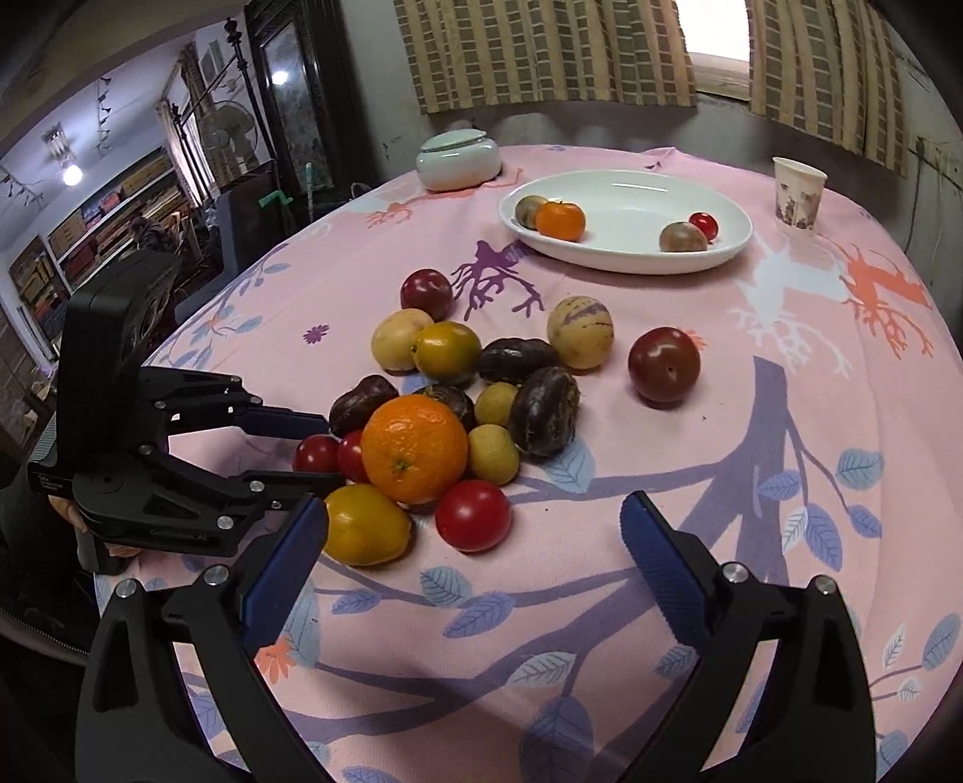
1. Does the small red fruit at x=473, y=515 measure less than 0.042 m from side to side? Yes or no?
yes
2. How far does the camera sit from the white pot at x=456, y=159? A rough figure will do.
approximately 0.47 m
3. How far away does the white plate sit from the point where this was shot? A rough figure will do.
approximately 0.36 m
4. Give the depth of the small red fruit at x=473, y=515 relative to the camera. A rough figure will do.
approximately 0.14 m
